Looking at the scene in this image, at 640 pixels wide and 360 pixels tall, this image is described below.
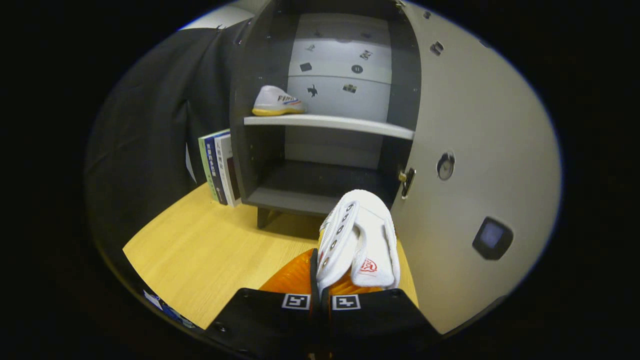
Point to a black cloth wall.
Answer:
(155, 125)

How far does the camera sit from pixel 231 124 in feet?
0.808

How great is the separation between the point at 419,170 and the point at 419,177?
1.3 cm

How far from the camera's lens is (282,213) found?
0.459m

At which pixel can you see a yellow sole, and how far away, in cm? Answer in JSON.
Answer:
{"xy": [269, 113], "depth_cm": 27.1}

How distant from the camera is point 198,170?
2.403ft

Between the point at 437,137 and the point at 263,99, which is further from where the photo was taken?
the point at 263,99

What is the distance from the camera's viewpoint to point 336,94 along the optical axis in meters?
0.445

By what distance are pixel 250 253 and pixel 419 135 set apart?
44.0cm

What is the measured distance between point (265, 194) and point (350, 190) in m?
0.202

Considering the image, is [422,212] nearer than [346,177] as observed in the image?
Yes

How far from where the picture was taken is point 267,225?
0.413 m

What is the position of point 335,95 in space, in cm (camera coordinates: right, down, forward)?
(3.7, -33.4, 44.7)

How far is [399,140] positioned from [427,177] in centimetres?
17.0

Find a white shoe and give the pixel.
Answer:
[363,235]

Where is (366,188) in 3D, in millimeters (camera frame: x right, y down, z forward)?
(110, 7, 413)

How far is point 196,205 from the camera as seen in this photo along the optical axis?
1.519 feet

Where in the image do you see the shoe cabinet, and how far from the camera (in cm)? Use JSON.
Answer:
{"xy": [324, 125], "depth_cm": 25.3}

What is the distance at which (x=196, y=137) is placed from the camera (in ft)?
2.099

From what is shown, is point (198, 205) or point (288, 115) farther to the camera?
point (198, 205)

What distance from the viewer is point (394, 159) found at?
0.365m

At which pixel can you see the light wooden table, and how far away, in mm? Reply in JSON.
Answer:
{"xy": [210, 254], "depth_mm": 299}
